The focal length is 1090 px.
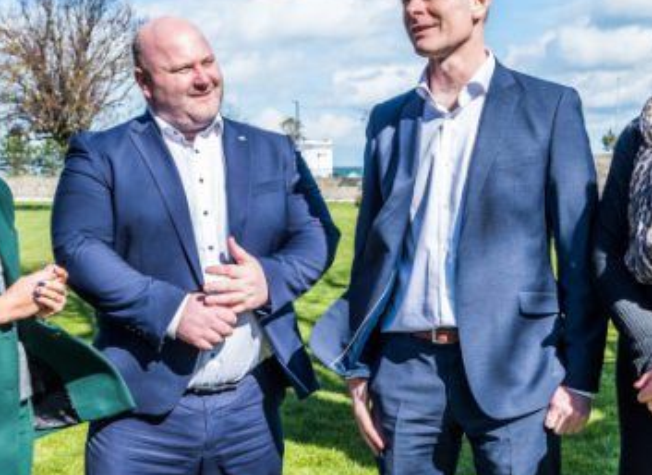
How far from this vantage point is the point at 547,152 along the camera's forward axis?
364cm

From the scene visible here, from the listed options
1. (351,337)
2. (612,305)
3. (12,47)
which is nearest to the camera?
(612,305)

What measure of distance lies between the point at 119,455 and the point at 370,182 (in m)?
1.38

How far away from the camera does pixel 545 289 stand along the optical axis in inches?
143

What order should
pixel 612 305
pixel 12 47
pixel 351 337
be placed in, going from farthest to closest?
pixel 12 47
pixel 351 337
pixel 612 305

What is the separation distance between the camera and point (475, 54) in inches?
149

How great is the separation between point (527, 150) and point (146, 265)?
57.0 inches

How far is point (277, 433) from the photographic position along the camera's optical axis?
4.36 m

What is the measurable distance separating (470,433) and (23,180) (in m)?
53.3

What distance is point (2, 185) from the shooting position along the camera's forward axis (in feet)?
12.6

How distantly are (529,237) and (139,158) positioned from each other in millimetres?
1459

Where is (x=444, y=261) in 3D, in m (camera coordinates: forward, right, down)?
(3.72, 0.41, 0.08)

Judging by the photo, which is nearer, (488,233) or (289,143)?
(488,233)

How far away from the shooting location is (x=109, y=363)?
12.2 feet

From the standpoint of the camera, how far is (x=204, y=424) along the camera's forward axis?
4.09 metres

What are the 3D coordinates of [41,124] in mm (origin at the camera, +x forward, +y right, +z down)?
(45207, -11718, -4635)

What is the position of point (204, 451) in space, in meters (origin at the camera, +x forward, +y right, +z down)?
(4.12, -0.46, 0.81)

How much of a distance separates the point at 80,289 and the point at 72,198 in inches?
13.7

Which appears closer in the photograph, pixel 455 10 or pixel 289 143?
pixel 455 10

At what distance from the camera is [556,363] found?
3.64 metres

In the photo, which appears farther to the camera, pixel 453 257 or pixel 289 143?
pixel 289 143

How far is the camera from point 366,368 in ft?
12.9

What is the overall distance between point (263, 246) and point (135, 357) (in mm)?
644
